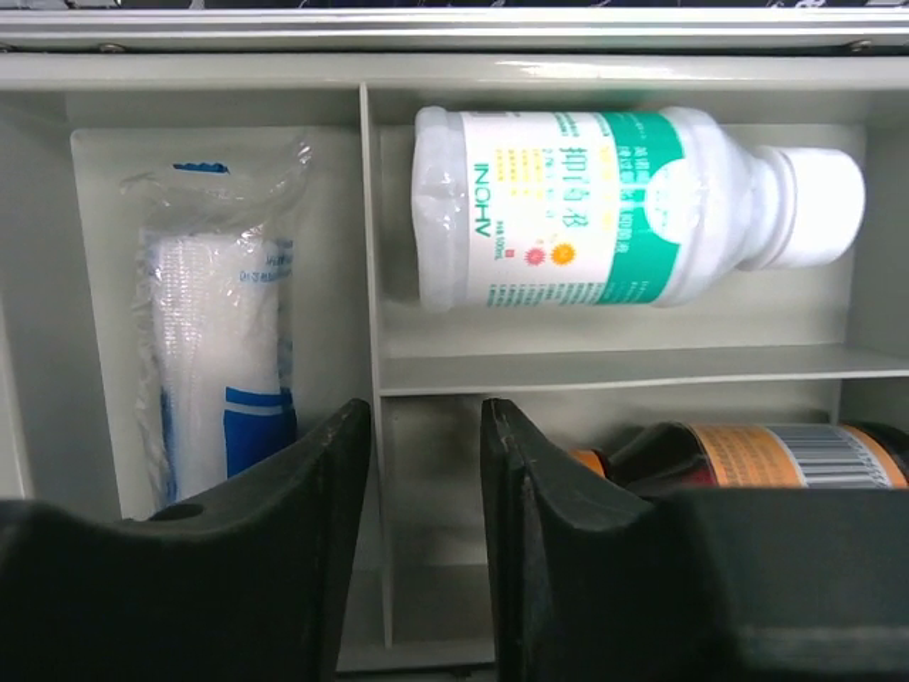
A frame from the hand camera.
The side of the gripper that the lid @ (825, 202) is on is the right.
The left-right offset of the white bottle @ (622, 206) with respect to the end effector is 4.2 cm to the right.
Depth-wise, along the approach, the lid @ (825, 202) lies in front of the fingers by 1.9 cm.
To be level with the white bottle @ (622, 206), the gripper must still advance 1.0 cm.
